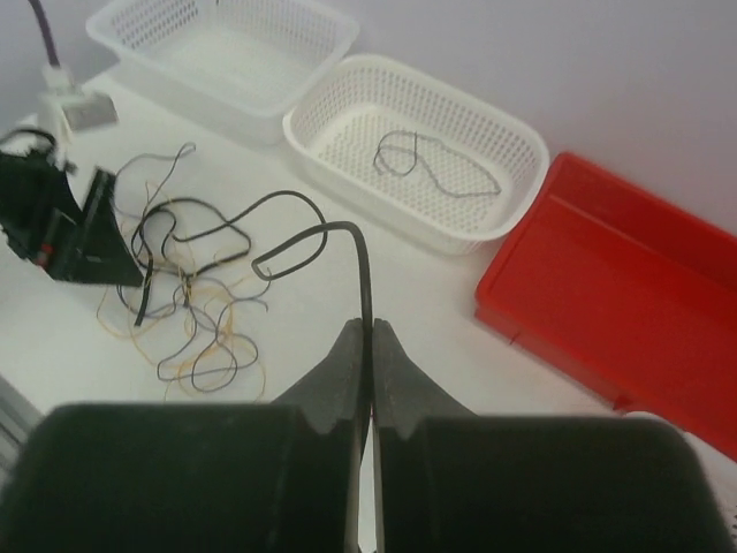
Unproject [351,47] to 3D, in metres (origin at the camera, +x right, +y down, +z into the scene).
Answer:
(-0.030, -0.389, 0.741)

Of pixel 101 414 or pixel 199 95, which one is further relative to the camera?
pixel 199 95

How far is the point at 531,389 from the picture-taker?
55.7 cm

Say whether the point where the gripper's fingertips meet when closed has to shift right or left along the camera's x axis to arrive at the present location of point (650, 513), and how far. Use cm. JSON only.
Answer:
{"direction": "right", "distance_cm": 2.0}

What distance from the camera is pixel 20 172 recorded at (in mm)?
354

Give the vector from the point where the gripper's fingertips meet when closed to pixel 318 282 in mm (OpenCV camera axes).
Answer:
(-68, -17, 453)

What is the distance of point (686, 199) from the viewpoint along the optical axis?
2.016ft

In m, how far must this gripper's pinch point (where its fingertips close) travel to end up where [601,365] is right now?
0.44

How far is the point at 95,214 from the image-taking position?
0.37 meters

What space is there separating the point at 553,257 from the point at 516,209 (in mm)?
99

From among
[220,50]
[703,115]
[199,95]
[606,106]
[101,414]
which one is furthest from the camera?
[220,50]

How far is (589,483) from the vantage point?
3.1 centimetres

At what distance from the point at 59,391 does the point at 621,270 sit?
29.45 inches

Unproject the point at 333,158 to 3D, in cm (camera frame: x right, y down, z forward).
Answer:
(-5.7, -19.3, 69.9)

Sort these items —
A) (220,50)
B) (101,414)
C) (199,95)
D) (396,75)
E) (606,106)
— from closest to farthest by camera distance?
(101,414) < (606,106) < (199,95) < (396,75) < (220,50)

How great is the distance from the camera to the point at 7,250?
0.59m

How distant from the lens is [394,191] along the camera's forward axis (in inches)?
26.69

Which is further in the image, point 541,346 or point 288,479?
point 541,346

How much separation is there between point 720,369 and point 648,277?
0.15 metres

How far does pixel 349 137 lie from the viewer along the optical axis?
0.72 metres

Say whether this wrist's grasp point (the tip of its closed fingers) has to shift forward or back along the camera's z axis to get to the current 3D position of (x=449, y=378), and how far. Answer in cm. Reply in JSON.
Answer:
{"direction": "forward", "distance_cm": 40.8}

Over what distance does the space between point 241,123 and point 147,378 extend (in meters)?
0.38

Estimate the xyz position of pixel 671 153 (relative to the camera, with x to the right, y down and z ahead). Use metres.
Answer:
(0.396, -0.168, 0.583)

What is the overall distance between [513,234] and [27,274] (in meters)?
0.63

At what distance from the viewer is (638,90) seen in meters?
0.55

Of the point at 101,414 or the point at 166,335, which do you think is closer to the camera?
the point at 101,414

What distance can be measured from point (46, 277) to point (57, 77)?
0.31 m
